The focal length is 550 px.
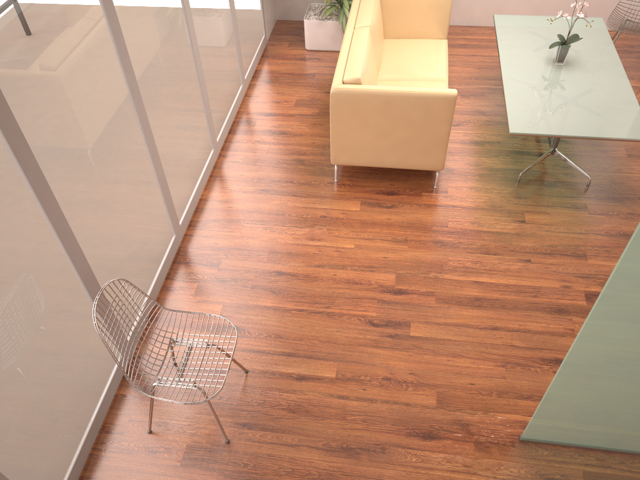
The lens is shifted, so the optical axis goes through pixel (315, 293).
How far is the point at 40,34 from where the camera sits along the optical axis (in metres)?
2.26

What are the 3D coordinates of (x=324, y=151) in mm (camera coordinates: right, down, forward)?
(69, -1200, 4660)

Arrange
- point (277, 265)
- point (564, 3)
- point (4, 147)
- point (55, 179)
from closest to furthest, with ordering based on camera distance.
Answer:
point (4, 147) < point (55, 179) < point (277, 265) < point (564, 3)

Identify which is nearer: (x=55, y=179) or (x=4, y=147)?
(x=4, y=147)

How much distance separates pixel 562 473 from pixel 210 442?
184 cm

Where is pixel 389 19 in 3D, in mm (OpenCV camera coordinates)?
(669, -2486, 4997)

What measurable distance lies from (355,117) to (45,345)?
2558mm

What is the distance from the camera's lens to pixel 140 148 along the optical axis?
3229 mm

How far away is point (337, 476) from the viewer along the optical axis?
9.32 feet

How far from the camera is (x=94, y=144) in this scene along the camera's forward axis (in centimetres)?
273

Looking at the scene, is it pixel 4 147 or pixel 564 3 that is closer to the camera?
pixel 4 147

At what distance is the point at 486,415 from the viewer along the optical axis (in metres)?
3.03

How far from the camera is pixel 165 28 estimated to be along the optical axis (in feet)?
11.2

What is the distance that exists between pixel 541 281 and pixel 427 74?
2085 mm

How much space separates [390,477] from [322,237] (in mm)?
1812

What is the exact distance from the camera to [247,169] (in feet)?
14.9

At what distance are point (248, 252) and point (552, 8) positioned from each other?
4.46m

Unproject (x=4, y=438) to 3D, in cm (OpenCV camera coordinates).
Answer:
(-128, 59, 226)

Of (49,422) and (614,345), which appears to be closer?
(614,345)

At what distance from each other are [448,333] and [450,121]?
1519 mm

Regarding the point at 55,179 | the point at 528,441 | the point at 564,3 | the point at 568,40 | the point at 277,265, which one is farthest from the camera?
the point at 564,3

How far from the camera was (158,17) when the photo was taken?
10.9 ft

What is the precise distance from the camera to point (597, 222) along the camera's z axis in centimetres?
399
